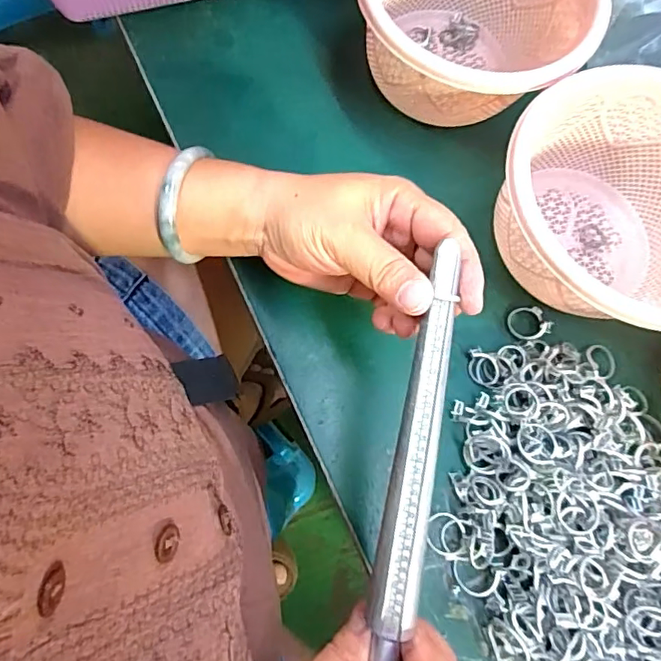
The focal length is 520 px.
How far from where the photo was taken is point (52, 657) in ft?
0.51

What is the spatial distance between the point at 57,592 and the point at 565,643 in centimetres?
26.4

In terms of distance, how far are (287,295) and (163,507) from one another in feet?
0.57

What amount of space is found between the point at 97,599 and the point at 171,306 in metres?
0.29

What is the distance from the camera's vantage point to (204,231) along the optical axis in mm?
277

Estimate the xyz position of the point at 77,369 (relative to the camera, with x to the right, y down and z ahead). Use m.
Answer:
(-0.091, 0.013, 0.177)

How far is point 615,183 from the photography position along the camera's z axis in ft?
1.23

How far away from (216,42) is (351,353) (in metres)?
0.26

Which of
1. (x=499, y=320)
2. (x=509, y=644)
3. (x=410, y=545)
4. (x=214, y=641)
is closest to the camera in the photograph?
(x=214, y=641)

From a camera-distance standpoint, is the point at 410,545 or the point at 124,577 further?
the point at 410,545

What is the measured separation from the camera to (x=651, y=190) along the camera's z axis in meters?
0.36

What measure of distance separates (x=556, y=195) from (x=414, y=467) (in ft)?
0.77

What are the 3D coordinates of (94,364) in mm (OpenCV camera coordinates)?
(-89, 12, 186)

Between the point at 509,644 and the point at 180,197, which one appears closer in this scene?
the point at 180,197

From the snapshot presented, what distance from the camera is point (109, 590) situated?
0.17 m

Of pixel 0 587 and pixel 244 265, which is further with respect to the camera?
pixel 244 265

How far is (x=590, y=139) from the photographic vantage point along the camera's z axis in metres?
0.35

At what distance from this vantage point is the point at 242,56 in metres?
0.36

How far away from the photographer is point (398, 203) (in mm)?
257

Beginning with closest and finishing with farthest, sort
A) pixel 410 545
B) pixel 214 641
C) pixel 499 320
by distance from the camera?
pixel 214 641, pixel 410 545, pixel 499 320

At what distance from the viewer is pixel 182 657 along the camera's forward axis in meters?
0.19

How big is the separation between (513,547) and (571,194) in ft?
0.77

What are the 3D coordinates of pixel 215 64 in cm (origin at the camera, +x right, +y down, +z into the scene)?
(-8.8, -20.2, 35.9)
